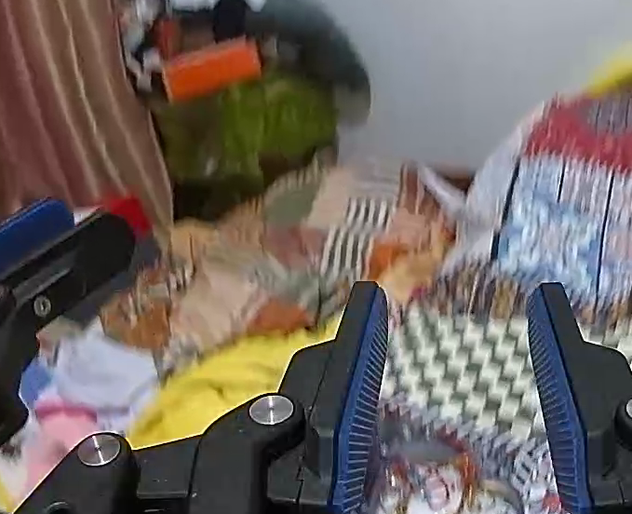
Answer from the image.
Input: which one is more distant point (306, 222) or point (92, 125)
Output: point (92, 125)
Input: Point (41, 392) — depth (cm)? Roughly is fine.
Output: 87
Input: the camera and point (181, 237) more than 270 cm apart? (yes/no)
Output: no
Input: Of point (378, 113) and point (261, 200), which lies nearer to the camera?
Output: point (261, 200)
Input: Work out how far point (278, 55) is from the camera's viewpoint. (in cm) Roughly is fine.
Output: 160
